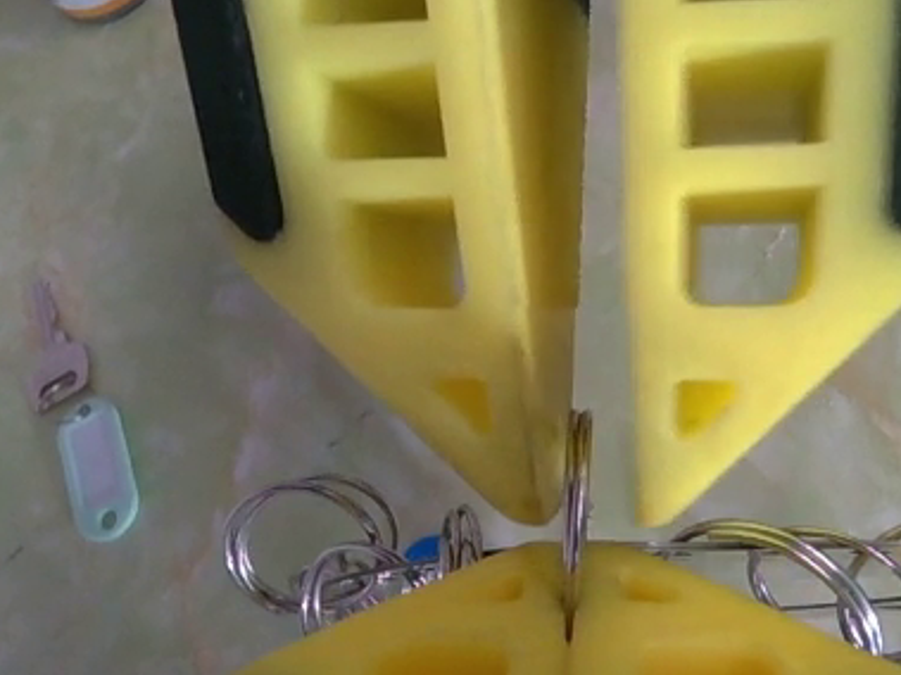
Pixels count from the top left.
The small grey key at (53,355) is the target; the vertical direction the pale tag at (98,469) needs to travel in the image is up.
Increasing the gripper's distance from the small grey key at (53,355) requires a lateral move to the right.
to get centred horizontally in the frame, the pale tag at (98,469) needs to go right.
